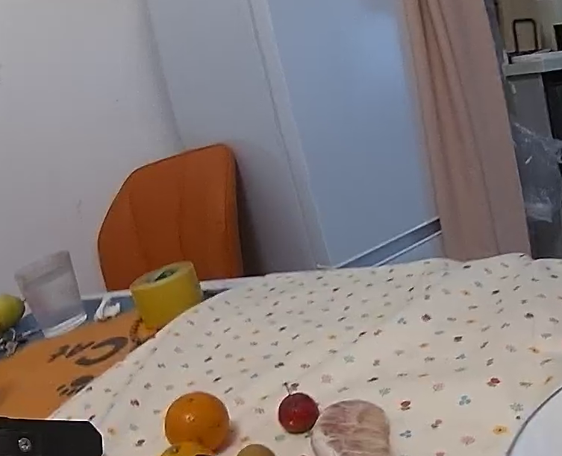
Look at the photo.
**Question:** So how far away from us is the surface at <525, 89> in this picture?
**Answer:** 58.5 inches

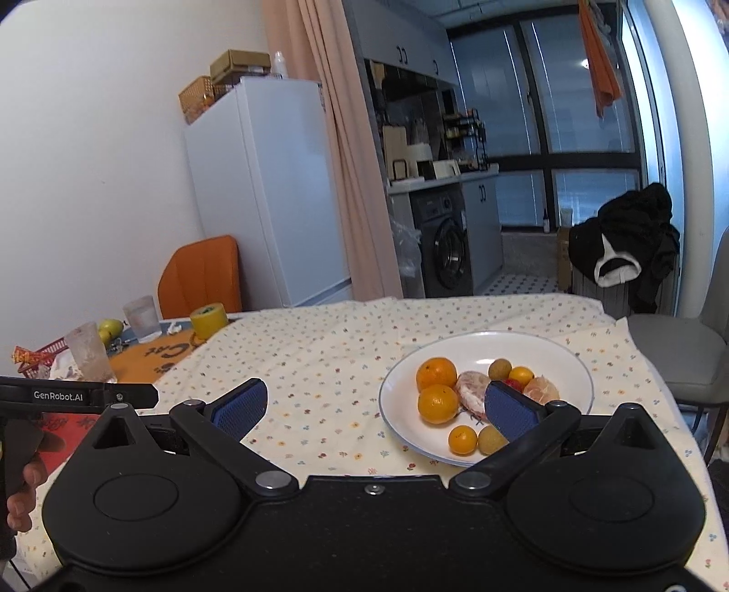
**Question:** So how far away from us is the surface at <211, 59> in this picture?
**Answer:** 49.1 inches

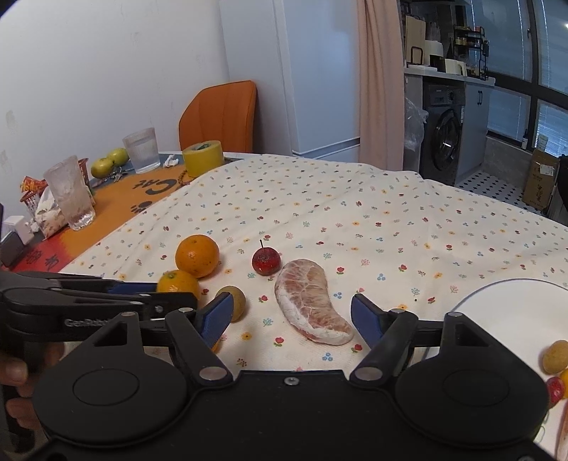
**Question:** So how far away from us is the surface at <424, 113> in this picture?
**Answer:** 44.6 inches

